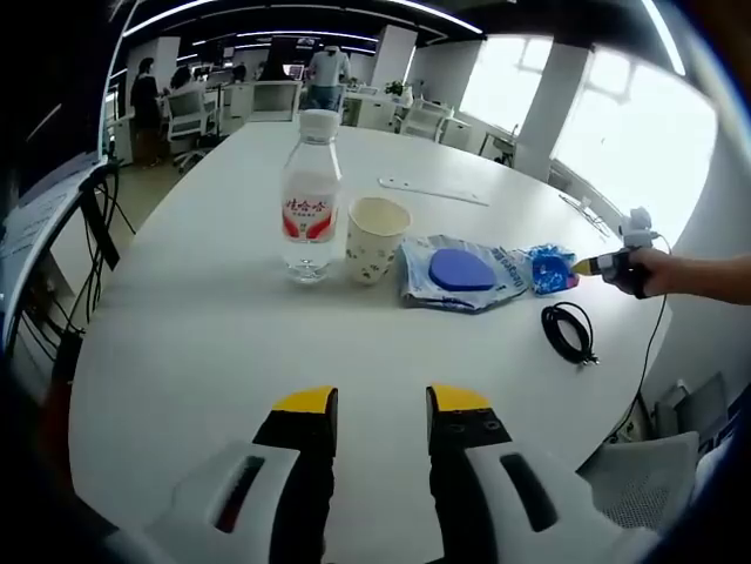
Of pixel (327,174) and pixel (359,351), pixel (327,174) is higher.
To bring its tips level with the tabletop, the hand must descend 0.082 m.
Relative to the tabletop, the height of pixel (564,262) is 0.058 m.
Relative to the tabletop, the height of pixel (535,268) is 0.028 m.
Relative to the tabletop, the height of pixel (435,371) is 0.000 m.
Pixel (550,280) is 0.028 m above the tabletop.
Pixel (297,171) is 0.125 m above the tabletop.
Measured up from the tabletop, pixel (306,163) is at 0.132 m.
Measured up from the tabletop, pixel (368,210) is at 0.069 m.
